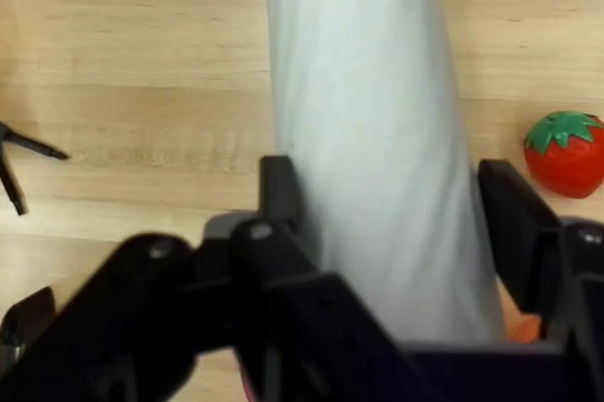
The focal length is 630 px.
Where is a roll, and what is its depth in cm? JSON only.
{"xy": [366, 118], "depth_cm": 15.1}
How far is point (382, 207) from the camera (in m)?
0.143
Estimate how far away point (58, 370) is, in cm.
8.7
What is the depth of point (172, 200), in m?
0.418
